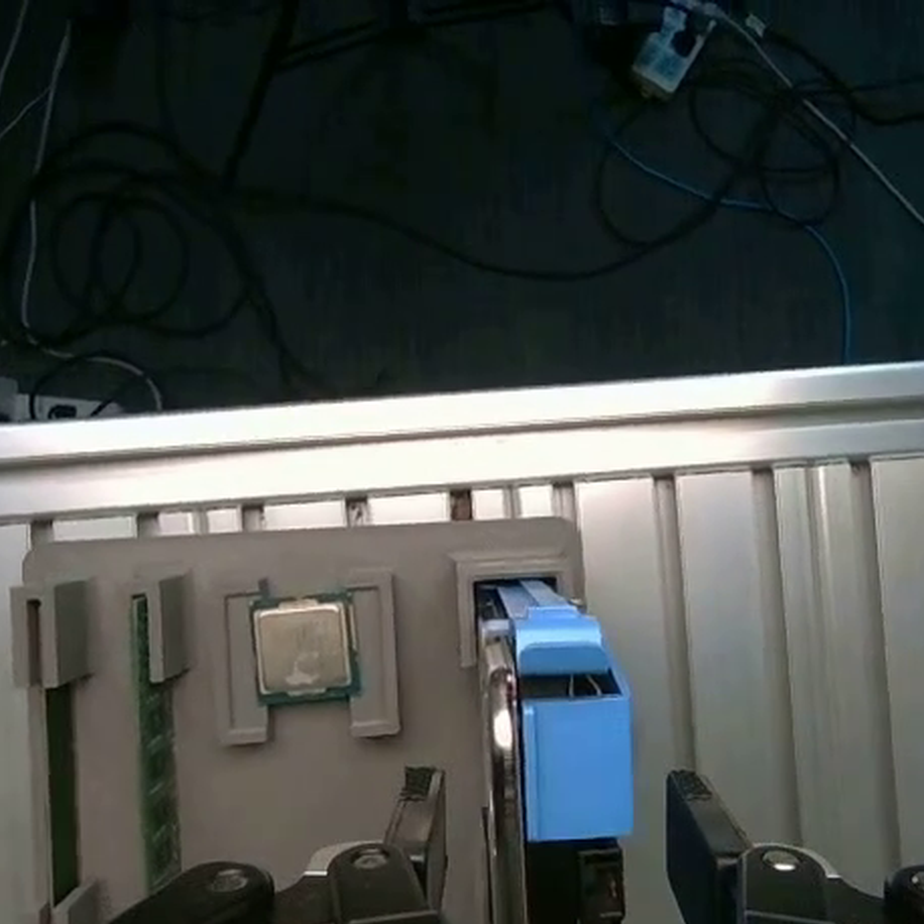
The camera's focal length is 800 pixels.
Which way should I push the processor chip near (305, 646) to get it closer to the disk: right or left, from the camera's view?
right

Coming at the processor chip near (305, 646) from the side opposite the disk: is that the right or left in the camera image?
left

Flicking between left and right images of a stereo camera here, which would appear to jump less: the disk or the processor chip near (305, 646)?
the processor chip

